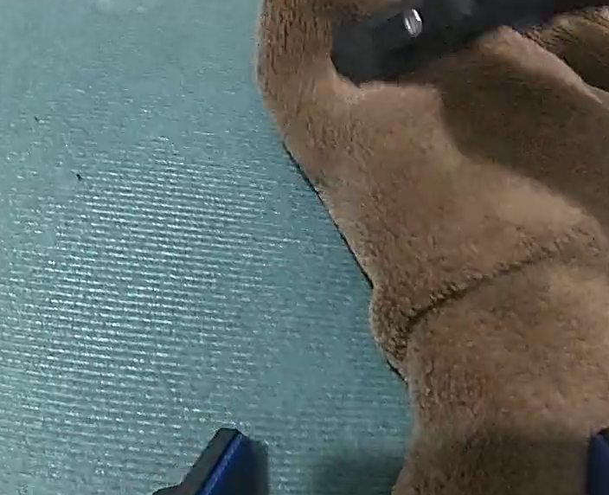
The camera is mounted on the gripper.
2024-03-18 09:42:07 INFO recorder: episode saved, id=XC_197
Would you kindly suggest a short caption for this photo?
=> Fuzzy brown fabric on a teal surface
Tell me the distance between pixel (16, 261) and pixel (516, 348). Answer in centimeters.
=> 13.0 centimeters
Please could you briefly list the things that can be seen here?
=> Brown fuzzy fabric, ridged teal surface, black object, blue-and-black gripper tips
What's the 3D distance the green mat at (40, 138) to the brown fleece garment at (602, 244)? Answer in centimeters.
=> 16.7 centimeters
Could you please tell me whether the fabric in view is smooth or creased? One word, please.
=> Creased
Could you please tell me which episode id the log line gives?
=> XC_197
